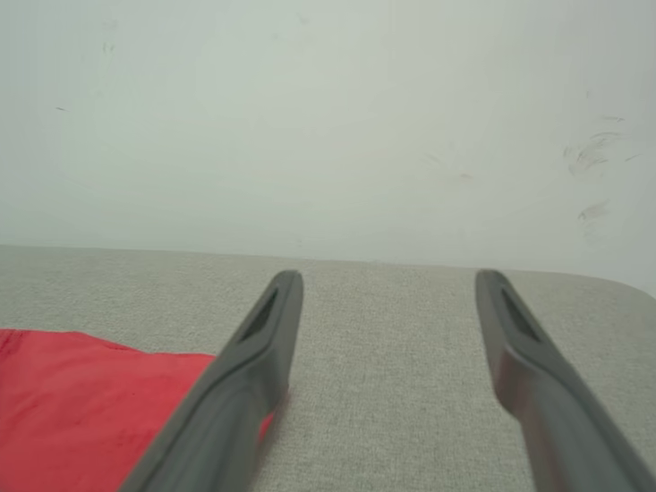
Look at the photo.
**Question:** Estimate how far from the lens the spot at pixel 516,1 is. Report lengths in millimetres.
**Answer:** 572mm

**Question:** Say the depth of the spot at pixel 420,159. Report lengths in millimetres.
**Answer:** 677mm

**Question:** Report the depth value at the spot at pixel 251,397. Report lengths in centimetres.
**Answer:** 7.8cm

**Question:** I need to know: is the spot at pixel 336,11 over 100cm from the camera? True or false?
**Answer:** false

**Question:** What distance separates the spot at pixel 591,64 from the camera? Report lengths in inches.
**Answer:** 23.0in

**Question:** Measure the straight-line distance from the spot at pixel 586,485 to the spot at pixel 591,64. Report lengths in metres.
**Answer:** 0.694m

